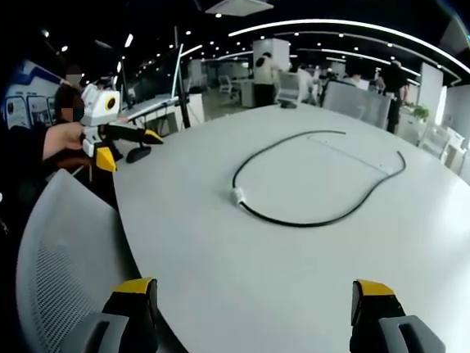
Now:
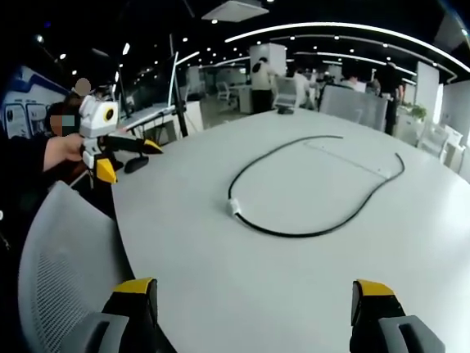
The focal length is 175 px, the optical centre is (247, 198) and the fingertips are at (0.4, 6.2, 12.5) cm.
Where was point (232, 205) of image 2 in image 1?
[237, 194]
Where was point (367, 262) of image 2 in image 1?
[367, 256]
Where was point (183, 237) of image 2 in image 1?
[185, 226]
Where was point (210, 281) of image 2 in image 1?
[213, 270]
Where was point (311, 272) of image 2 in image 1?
[315, 262]
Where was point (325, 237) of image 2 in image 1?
[328, 229]
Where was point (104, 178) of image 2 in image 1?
[103, 166]
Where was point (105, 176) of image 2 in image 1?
[104, 164]
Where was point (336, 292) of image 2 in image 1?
[338, 284]
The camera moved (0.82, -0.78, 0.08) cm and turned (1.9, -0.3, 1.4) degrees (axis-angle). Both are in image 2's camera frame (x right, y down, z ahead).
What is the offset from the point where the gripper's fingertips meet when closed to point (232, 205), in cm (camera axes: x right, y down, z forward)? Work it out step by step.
In image 1: (237, 194)
Lens distortion: small
Corrected for the turn = (237, 194) rotated by (-1.9, 0.3, -1.4) degrees = (238, 200)
Disparity in x = 238 - 232 = 6 px, too small to triangulate
Depth by eye ≈ 31.0 cm
Right of the camera = (x - centre x) * depth / focal length = (232 - 247) * 31.0 / 175 = -2.7 cm
Down from the camera = (y - centre y) * depth / focal length = (205 - 198) * 31.0 / 175 = 1.2 cm
From the fingertips = (right, down, depth) - fingertips = (-2.7, 1.2, 31.0) - (0.4, 6.2, 12.5) = (-3.1, -5.0, 18.5) cm
Between the fingers? no
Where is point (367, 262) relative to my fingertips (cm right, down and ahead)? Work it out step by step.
In image 1: (367, 256)
Lens distortion: too large to triangulate
Depth by eye ≈ 20.5 cm
Right of the camera ≈ 18.1 cm
Down from the camera ≈ 9.6 cm
From the fingertips = (right, down, depth) - fingertips = (18.1, 9.6, 20.5) - (0.4, 6.2, 12.5) = (17.7, 3.4, 8.0) cm
Between the fingers? no
